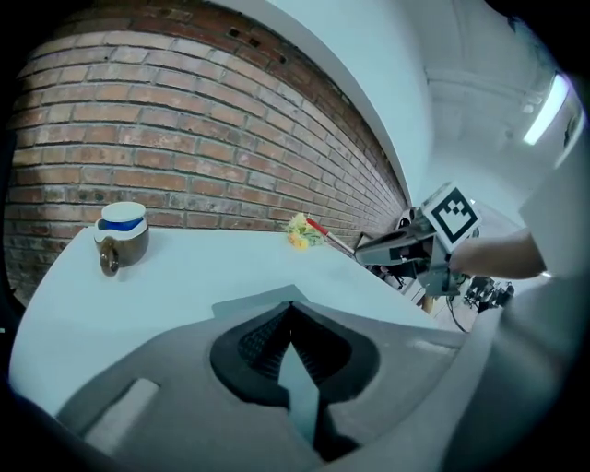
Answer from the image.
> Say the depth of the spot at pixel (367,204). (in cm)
111.8 centimetres
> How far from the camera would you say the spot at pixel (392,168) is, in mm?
1141 millimetres
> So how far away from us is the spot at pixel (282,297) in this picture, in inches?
8.8 inches
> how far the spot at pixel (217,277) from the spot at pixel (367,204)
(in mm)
1239 millimetres
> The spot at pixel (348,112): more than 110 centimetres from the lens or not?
No
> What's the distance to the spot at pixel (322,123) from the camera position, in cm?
52.6 centimetres
